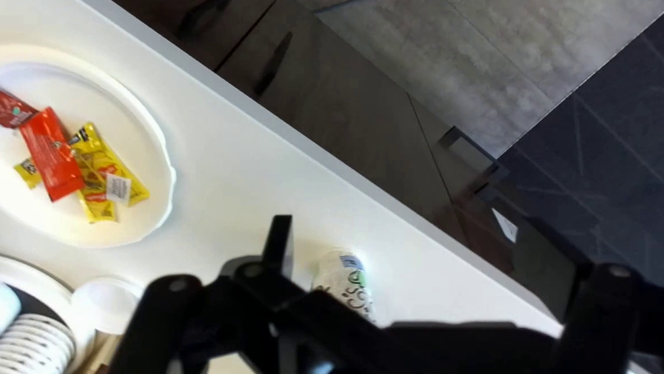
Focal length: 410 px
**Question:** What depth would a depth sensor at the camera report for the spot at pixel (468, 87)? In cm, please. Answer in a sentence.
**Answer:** The photo places the spot at pixel (468, 87) at a depth of 127.5 cm.

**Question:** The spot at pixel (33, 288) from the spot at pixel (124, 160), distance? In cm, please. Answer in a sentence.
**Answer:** The distance of the spot at pixel (33, 288) from the spot at pixel (124, 160) is about 21.5 cm.

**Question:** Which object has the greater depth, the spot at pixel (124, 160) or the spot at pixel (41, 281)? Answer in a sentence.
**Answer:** Of the spot at pixel (124, 160) and the spot at pixel (41, 281), the more remote from the camera is the spot at pixel (41, 281).

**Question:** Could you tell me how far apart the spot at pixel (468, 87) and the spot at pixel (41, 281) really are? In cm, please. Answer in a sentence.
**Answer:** The vector from the spot at pixel (468, 87) to the spot at pixel (41, 281) has a length of 117.1 cm.

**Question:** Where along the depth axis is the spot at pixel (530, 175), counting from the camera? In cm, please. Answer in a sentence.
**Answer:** The depth at the spot at pixel (530, 175) is 144.3 cm.

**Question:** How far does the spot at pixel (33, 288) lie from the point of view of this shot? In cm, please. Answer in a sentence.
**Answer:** From the lens, the spot at pixel (33, 288) is about 49.3 cm away.

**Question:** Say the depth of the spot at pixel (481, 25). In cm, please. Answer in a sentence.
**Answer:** The estimated depth of the spot at pixel (481, 25) from the camera is 117.9 cm.

